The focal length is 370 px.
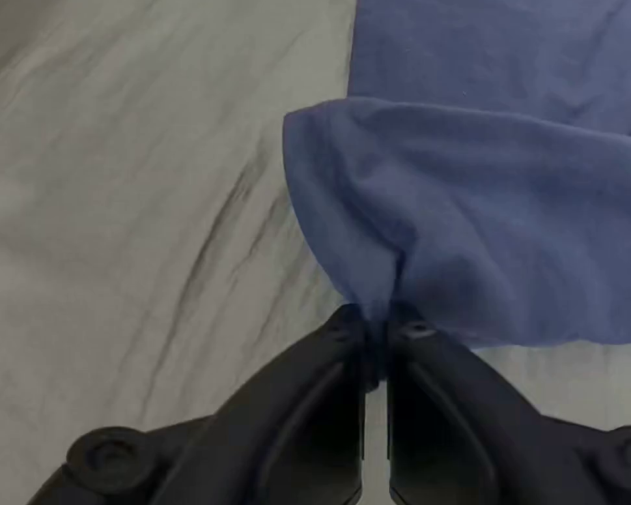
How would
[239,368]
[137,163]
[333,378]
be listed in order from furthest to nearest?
1. [137,163]
2. [239,368]
3. [333,378]

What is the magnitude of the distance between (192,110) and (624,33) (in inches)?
12.39

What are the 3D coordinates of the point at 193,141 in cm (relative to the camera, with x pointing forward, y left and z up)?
(16.5, 5.9, 5.0)

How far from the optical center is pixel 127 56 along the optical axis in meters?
0.188

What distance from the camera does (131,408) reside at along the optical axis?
0.130 m

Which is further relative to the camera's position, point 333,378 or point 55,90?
point 55,90

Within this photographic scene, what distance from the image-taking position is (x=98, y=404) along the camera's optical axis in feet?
0.426

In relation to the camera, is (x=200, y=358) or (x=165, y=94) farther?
(x=165, y=94)

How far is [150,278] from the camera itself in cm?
14.6

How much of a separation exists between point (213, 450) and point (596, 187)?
18.0 cm

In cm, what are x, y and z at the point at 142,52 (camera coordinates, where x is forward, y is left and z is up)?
(18.9, 11.0, 11.3)

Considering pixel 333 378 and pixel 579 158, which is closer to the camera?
pixel 333 378

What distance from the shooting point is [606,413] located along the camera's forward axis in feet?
0.395

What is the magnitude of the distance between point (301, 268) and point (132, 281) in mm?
71

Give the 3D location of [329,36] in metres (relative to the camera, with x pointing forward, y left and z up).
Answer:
(0.184, -0.005, 0.121)

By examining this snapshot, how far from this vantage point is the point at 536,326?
0.430 feet

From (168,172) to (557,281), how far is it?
177 millimetres

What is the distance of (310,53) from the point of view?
180 mm

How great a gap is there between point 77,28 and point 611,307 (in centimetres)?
36.9

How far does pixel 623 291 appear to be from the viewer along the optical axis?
133 mm

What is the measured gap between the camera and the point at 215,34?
0.189 m

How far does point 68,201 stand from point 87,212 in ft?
0.049

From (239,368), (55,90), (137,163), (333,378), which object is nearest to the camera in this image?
(333,378)
